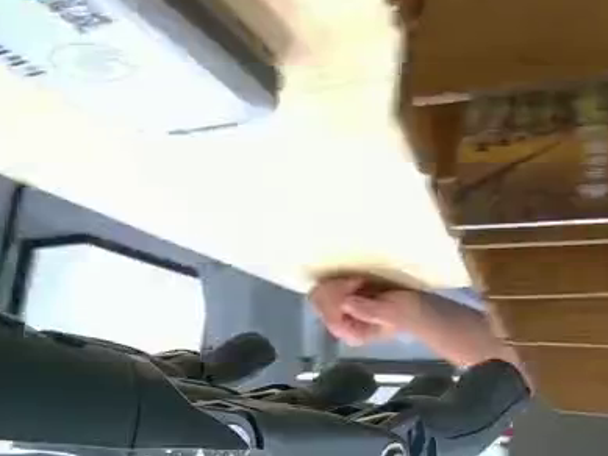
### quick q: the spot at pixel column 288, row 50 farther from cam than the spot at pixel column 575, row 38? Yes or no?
yes

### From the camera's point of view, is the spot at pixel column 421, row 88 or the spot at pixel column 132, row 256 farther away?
spot at pixel column 132, row 256

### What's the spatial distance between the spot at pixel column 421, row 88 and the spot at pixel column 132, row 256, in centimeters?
334.4

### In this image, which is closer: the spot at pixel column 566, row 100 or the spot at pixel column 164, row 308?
spot at pixel column 566, row 100

